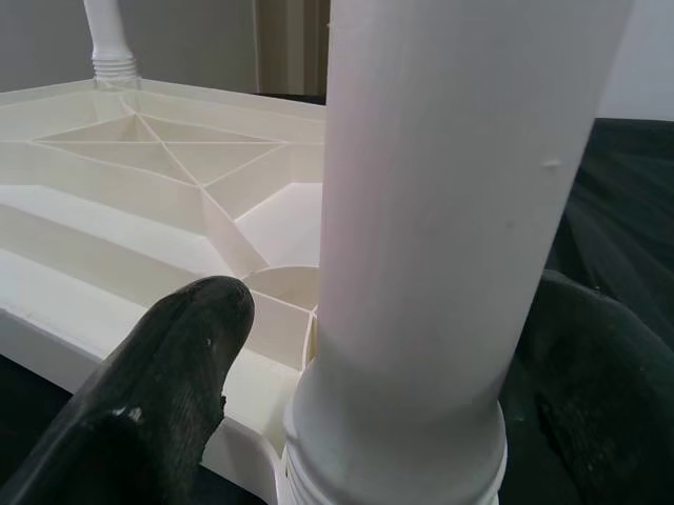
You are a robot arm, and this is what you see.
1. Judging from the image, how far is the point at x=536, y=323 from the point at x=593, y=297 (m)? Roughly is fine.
My estimate is 0.01m.
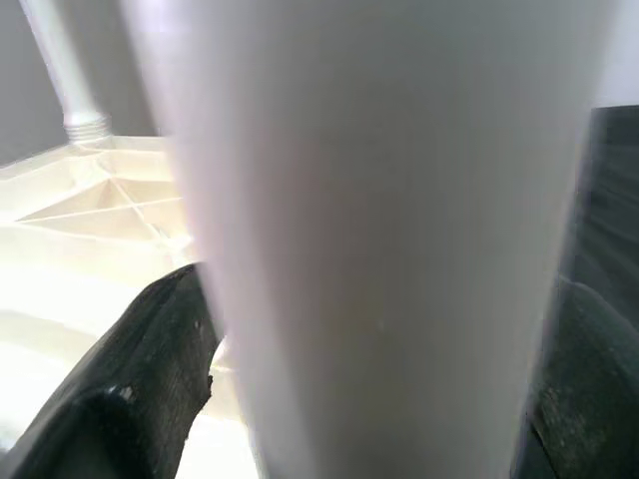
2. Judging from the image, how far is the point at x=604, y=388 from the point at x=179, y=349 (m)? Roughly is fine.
My estimate is 0.07m.
